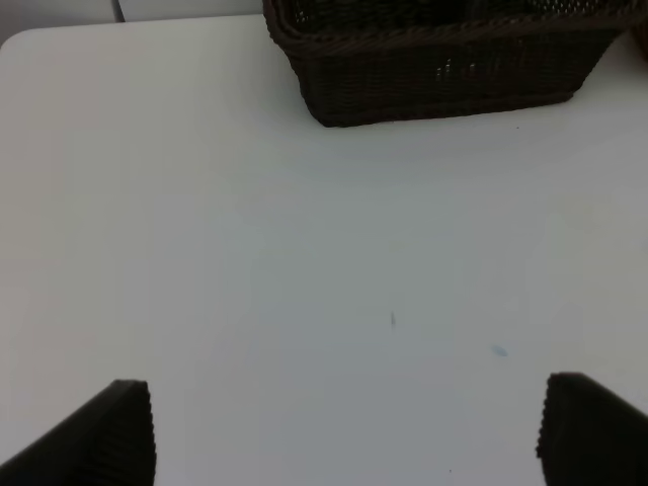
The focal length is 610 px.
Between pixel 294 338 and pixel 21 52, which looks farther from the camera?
pixel 21 52

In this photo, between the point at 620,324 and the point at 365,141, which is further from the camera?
the point at 365,141

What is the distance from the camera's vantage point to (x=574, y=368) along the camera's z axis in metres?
0.405

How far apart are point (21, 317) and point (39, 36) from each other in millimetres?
326

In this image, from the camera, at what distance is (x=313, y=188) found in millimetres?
497

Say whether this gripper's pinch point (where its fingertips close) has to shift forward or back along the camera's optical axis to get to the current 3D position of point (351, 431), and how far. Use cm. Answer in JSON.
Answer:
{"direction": "forward", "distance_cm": 25.4}

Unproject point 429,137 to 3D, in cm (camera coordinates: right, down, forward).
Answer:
(8.7, -9.5, 53.2)

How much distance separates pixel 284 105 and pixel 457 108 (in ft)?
0.504

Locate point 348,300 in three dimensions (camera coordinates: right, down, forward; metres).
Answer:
(0.013, 0.038, 0.434)

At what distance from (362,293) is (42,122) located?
32.6cm

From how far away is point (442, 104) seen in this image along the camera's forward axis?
52.9cm

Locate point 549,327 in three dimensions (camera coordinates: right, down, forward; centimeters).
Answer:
(15.0, 5.5, 42.2)

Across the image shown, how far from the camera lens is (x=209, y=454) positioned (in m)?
0.370

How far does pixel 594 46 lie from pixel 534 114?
0.253ft

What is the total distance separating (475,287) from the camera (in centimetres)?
44.1

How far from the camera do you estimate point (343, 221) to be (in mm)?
477

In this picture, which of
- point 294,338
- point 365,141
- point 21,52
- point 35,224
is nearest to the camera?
point 294,338

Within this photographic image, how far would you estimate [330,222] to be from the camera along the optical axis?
0.476 meters

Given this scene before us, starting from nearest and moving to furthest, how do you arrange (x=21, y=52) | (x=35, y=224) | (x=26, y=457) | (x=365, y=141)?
(x=26, y=457), (x=35, y=224), (x=365, y=141), (x=21, y=52)

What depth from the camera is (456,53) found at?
47.5 cm

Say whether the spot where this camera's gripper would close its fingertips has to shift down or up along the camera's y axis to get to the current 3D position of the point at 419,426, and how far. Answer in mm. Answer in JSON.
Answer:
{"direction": "down", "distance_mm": 81}

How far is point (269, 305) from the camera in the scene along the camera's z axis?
432mm

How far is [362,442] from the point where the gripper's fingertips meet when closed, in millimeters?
266

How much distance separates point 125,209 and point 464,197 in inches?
10.55

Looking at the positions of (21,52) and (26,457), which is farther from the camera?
(21,52)

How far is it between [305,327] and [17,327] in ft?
0.638

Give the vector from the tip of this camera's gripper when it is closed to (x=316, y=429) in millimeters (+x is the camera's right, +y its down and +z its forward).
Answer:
(-12, 82, 255)
